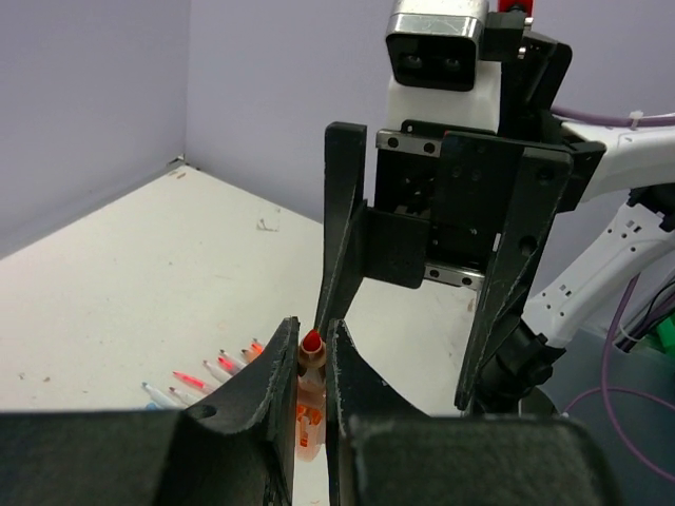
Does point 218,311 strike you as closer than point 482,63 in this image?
No

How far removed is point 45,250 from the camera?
63.2 centimetres

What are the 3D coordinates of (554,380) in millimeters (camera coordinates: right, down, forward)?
(358, 212, 696)

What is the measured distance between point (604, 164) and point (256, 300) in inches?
19.99

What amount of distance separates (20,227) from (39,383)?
0.986ft

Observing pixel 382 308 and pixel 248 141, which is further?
pixel 248 141

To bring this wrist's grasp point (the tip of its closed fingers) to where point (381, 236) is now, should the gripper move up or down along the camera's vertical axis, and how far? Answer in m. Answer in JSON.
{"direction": "up", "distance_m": 0.036}

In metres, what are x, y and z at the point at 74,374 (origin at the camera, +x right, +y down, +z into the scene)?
(-0.327, 0.144, 0.492)

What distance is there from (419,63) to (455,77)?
0.71 inches

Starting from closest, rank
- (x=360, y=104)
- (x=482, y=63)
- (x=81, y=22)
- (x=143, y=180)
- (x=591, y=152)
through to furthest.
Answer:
(x=482, y=63)
(x=591, y=152)
(x=81, y=22)
(x=360, y=104)
(x=143, y=180)

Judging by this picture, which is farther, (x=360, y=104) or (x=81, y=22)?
(x=360, y=104)

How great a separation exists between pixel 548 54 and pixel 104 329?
58.5 cm

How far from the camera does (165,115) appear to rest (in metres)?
0.862

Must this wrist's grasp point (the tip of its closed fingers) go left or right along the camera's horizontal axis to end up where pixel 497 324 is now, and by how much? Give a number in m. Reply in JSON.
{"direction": "right", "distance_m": 0.081}

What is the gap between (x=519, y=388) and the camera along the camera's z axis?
0.558m

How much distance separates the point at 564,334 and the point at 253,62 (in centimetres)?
73.3

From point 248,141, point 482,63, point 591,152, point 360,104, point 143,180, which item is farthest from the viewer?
point 248,141

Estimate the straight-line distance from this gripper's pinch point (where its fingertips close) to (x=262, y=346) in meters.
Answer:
0.038

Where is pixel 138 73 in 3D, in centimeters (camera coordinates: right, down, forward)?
(-37.8, -33.7, 74.9)

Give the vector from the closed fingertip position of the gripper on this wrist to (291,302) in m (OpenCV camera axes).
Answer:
(-0.079, 0.052, 0.534)

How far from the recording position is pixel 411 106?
0.211m

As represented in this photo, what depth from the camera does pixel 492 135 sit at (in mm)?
206

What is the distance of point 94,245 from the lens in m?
0.666

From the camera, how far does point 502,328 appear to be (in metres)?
0.205

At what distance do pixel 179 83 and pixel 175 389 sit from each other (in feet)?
2.149

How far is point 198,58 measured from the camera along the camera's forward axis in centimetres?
85.1

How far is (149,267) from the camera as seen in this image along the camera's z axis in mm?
660
